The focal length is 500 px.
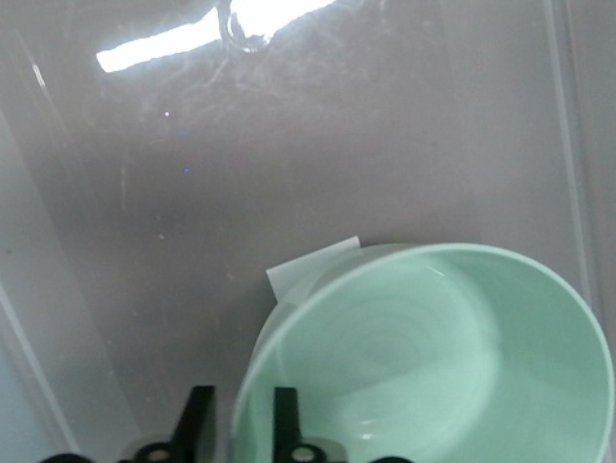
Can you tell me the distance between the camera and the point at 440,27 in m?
0.171

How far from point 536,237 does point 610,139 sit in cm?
4.6

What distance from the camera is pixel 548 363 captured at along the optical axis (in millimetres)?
174

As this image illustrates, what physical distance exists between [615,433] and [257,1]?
0.772 ft

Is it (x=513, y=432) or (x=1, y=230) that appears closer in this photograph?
(x=1, y=230)

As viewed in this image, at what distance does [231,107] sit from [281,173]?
28 millimetres

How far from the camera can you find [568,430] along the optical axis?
17.0 centimetres

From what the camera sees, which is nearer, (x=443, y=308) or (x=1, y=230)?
(x=1, y=230)

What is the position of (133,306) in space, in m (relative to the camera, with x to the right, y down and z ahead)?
(-0.061, 0.026, 0.170)

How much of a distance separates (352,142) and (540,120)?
0.233 feet

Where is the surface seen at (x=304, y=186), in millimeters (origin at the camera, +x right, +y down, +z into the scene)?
(-1, -16, 173)

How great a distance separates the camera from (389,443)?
0.659ft

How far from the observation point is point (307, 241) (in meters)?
0.178

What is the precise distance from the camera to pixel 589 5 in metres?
0.180

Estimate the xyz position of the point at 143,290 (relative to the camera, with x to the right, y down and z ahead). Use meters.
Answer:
(-0.057, 0.020, 0.169)

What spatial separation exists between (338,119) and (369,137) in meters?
0.013

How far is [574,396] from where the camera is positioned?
16.8 centimetres

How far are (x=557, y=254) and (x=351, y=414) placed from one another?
0.102 meters

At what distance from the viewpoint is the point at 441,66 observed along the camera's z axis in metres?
0.174

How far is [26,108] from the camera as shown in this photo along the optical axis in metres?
0.148

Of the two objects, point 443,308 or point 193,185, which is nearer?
point 193,185
